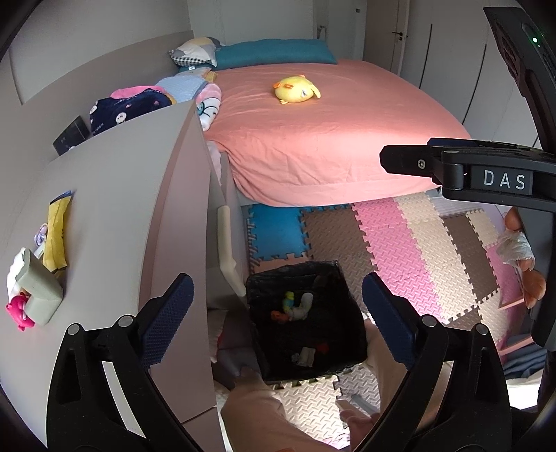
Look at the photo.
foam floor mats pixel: column 417, row 250
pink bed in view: Yes.
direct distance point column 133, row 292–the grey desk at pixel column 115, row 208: 11.0 centimeters.
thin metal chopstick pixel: Not in the image.
